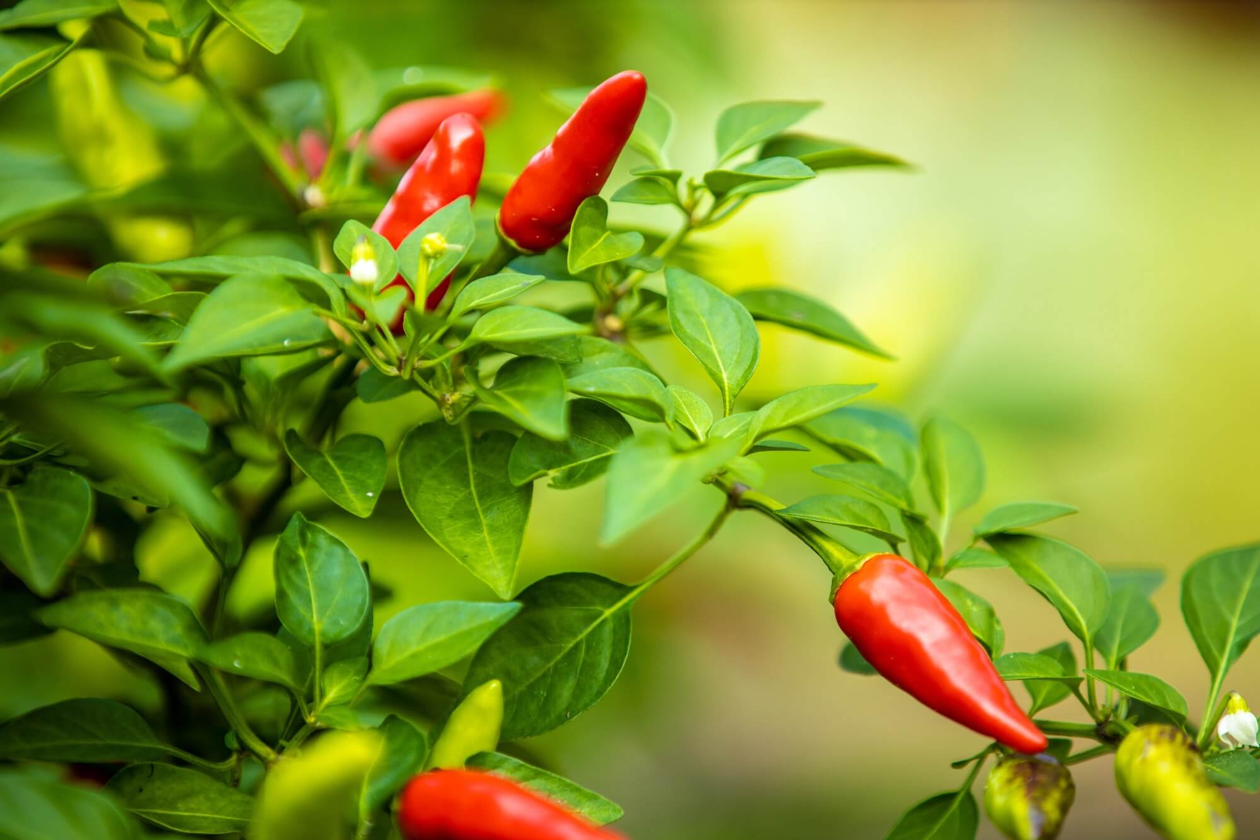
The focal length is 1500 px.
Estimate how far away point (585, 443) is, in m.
0.24
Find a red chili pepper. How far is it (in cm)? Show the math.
Position in the image: (928, 650)
Opposite edges: (850, 574), (1039, 750)
Size in the image = √((1039 - 850)² + (750 - 574)²) = 258 px
Physical size ≈ 4.0 cm
Distance from the camera = focal length × physical size / size in the image = 1500 × 4.0 / 258 = 23.3 cm
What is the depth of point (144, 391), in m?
0.25
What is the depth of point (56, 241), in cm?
33.8
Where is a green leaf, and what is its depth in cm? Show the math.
Position in the image: (466, 498)
Opposite edges: (426, 425), (509, 597)
Size in the image = √((509 - 426)² + (597 - 425)²) = 191 px
Physical size ≈ 3.1 cm
Distance from the camera = focal length × physical size / size in the image = 1500 × 3.1 / 191 = 24.3 cm
